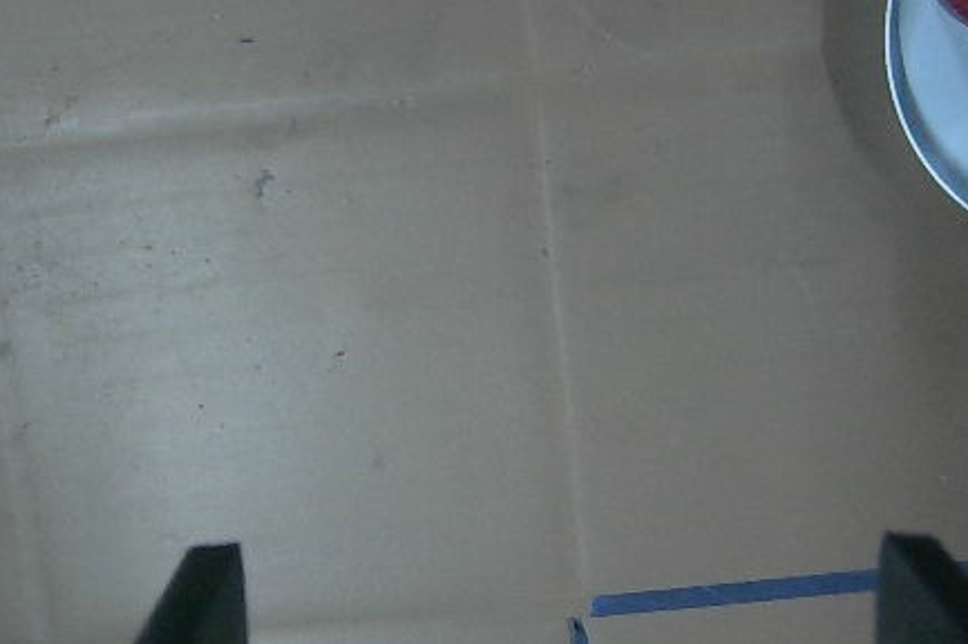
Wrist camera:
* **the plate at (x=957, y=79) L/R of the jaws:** Right.
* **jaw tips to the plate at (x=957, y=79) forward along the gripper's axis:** 28.4 cm.
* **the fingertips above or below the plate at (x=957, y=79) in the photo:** Below.
